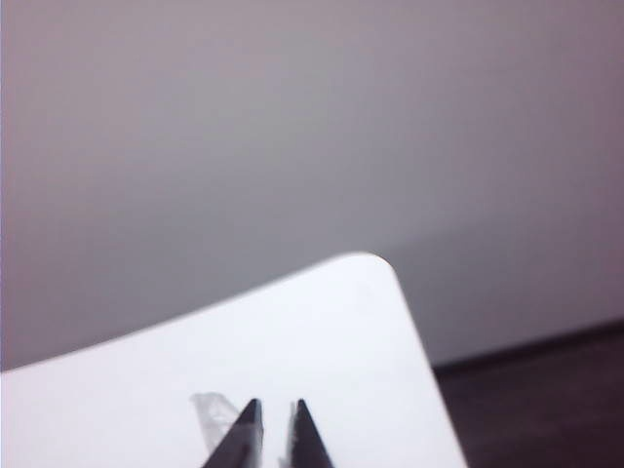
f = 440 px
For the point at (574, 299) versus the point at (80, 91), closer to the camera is the point at (80, 91).
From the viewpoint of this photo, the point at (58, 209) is 80 cm away.
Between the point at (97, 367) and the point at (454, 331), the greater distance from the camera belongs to the point at (454, 331).
